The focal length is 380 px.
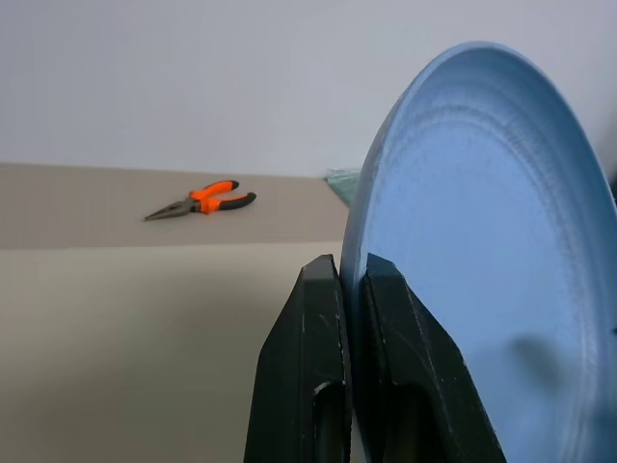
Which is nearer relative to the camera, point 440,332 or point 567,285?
point 440,332

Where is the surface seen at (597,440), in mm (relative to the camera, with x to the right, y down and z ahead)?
(130, 93, 169)

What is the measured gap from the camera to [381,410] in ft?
0.209

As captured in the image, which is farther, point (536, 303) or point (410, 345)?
point (536, 303)

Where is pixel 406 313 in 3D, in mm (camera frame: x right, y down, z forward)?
(18, 15, 70)

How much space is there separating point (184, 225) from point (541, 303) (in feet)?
1.247

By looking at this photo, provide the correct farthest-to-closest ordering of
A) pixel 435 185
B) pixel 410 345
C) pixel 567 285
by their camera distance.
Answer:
pixel 567 285 > pixel 435 185 > pixel 410 345

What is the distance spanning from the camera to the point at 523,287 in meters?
0.174

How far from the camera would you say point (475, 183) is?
0.157 metres

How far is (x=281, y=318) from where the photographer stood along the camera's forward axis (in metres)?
0.072

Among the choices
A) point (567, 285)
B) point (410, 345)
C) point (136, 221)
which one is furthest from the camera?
point (136, 221)

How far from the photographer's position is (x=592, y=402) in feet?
0.588

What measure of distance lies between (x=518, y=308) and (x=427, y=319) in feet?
0.407

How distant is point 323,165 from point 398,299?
0.610 m

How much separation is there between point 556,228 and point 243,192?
43.4cm

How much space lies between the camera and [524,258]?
17.7 cm

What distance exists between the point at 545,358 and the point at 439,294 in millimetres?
83

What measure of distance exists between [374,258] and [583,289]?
17.2 centimetres

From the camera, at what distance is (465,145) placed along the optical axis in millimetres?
152

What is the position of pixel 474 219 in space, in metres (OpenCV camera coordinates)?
(0.067, -0.006, 0.154)

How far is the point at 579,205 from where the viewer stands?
7.63 inches

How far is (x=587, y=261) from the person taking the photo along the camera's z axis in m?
0.196
